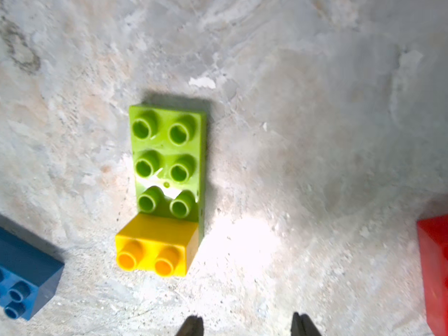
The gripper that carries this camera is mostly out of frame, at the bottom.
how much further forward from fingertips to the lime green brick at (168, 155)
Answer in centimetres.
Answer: The lime green brick at (168, 155) is 4.0 cm ahead.
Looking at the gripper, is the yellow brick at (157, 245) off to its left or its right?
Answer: Left, I think.
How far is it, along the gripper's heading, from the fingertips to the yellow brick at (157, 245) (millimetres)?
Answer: About 21 mm along the axis.
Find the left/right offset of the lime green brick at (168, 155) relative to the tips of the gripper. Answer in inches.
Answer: Around 1.3 in to the left.
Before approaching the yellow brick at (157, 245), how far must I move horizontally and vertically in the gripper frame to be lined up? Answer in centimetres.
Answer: To line the gripper up with the yellow brick at (157, 245) in its own frame, it should move 3.6 cm to the left and 2.1 cm up.
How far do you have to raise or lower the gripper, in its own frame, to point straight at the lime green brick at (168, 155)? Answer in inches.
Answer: The up/down move of the end effector in its own frame that lines it up with the lime green brick at (168, 155) is 2.1 in up.
